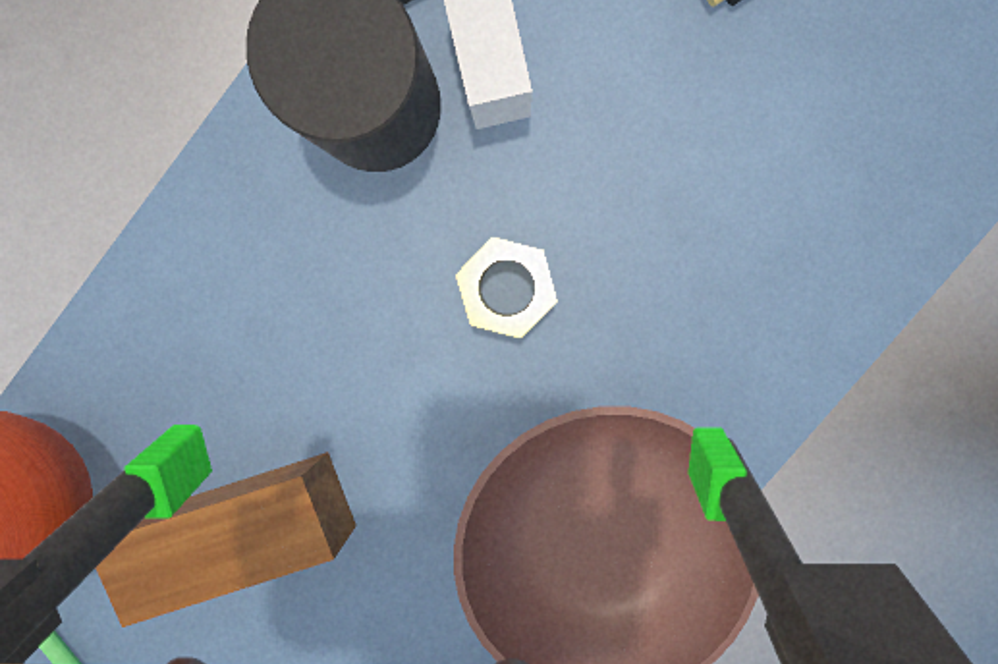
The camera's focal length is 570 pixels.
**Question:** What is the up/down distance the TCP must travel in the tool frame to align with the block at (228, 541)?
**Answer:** down by 7.2 cm

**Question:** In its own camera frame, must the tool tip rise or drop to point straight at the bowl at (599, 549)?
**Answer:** down

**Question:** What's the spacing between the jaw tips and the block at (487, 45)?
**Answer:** ~13.2 cm

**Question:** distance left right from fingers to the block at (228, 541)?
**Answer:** left by 8.9 cm

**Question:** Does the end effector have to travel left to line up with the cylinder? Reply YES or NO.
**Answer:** YES

